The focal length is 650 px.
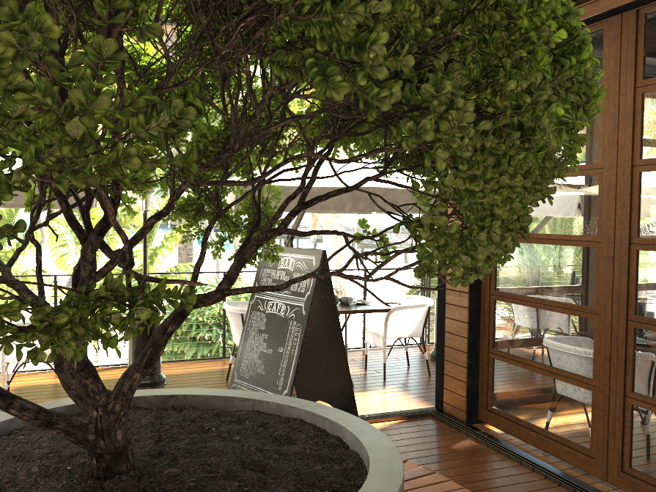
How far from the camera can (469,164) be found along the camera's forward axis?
1.01m

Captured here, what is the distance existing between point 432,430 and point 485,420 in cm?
44

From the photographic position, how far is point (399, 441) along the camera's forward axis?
472cm

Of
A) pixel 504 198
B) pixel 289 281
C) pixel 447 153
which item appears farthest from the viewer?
pixel 289 281

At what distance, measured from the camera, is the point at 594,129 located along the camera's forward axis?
407 cm

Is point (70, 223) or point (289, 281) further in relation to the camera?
point (289, 281)

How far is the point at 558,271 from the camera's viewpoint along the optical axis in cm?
437

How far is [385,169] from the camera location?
6.94ft

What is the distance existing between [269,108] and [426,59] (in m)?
0.73

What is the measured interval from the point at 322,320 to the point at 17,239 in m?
3.95

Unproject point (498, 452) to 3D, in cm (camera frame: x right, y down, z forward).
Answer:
(118, 143, 453)

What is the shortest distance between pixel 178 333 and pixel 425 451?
7868 millimetres

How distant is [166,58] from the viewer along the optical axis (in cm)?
131

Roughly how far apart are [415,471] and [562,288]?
2.04 m

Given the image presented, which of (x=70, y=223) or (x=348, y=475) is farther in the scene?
(x=348, y=475)

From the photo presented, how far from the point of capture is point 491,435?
15.7 feet

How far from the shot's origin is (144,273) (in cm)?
614

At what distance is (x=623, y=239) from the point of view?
384 centimetres

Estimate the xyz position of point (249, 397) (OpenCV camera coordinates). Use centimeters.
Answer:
(-33, 64, 275)

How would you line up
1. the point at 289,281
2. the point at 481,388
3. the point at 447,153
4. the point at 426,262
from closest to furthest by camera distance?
the point at 447,153 < the point at 426,262 < the point at 289,281 < the point at 481,388

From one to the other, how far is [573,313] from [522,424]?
983 millimetres

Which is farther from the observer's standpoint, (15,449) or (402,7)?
(15,449)

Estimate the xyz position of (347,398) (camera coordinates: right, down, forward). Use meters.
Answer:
(0.14, 1.12, 4.77)
